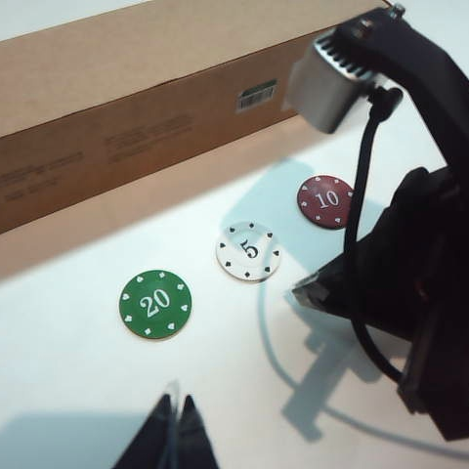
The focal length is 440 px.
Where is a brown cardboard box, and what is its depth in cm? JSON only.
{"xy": [24, 126], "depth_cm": 20.5}
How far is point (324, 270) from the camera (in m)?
0.22
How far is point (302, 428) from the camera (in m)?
0.22
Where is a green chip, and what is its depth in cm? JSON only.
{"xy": [156, 300], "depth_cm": 23.8}
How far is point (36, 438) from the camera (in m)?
0.20
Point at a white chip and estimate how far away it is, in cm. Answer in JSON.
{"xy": [247, 246], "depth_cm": 26.1}
